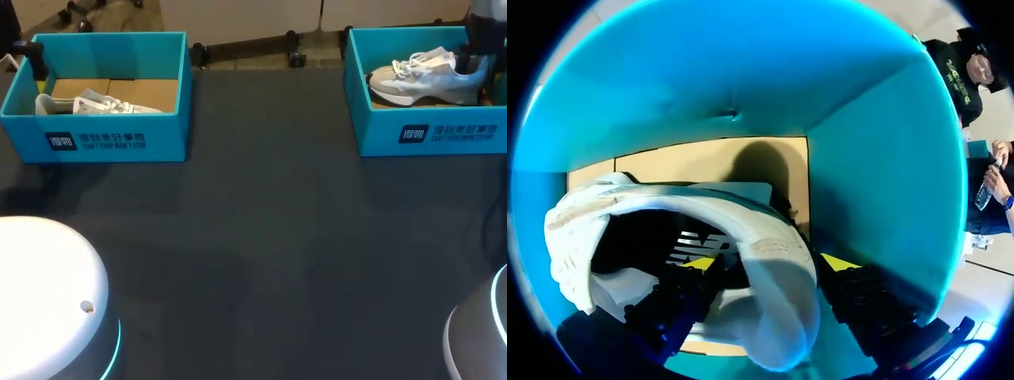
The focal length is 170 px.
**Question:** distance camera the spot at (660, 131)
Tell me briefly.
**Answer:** 3.8 inches from the camera.

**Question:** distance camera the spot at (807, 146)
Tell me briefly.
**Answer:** 6.1 inches from the camera.

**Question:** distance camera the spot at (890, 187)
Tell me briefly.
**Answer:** 2.4 inches from the camera.

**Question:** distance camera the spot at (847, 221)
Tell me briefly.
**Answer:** 3.9 inches from the camera.

